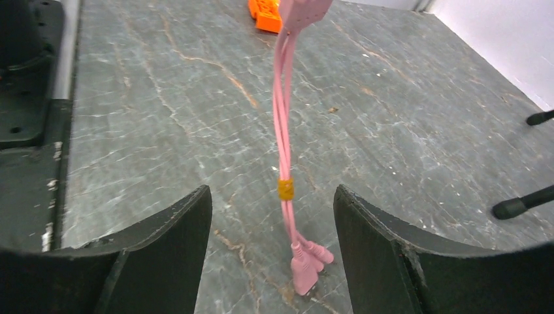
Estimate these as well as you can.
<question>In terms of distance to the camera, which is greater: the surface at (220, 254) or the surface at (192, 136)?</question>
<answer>the surface at (192, 136)</answer>
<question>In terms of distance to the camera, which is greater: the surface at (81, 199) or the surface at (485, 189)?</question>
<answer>the surface at (485, 189)</answer>
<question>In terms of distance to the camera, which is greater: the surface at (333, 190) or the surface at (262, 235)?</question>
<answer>the surface at (333, 190)</answer>
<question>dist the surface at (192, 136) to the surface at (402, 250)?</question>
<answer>22.0 cm</answer>
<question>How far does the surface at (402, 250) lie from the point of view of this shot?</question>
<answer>7.0 cm</answer>
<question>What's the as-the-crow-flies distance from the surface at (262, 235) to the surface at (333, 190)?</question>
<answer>8.3 cm</answer>
